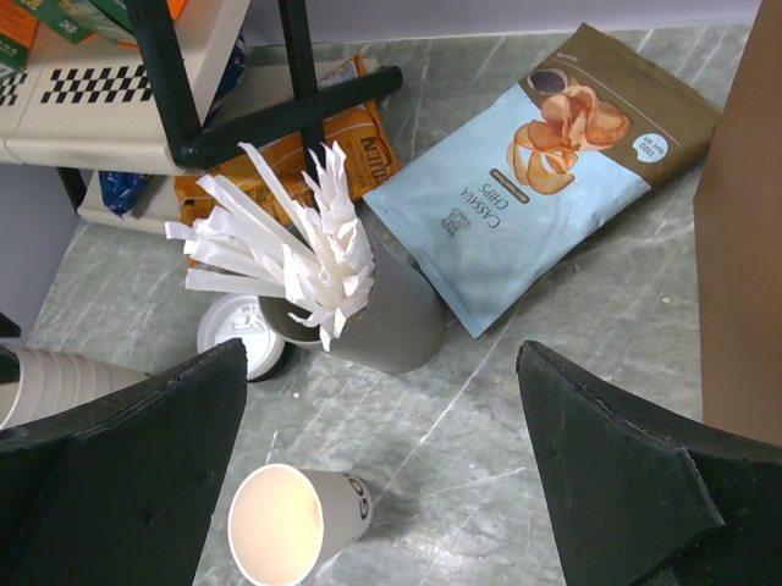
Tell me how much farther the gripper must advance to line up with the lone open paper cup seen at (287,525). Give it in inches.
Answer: Approx. 1.0 inches.
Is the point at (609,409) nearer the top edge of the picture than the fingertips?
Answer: No.
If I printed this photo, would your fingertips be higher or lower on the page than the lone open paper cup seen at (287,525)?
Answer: The fingertips are higher in the photo.
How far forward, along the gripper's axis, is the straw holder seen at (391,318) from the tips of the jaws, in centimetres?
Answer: About 13.7 centimetres, forward only.
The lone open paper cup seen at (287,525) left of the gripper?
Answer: Yes.
